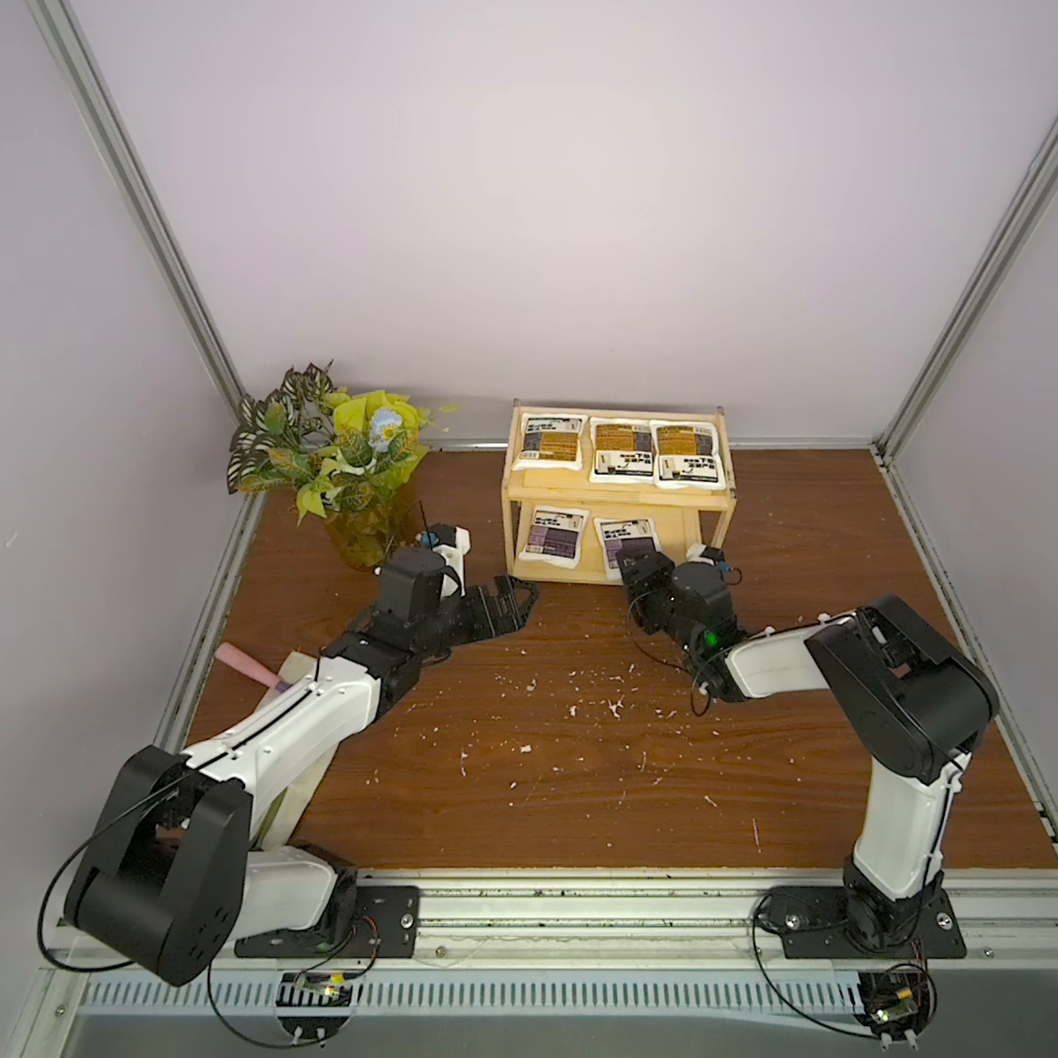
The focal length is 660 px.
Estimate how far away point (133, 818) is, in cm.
43.2
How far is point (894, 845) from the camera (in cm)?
60.3
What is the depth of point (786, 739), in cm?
88.8
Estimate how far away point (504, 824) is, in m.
0.825
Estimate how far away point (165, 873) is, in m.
0.439
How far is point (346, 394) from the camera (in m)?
1.008
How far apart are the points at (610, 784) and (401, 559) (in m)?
0.420
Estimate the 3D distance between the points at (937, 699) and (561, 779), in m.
0.484
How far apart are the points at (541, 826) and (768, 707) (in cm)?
32.0
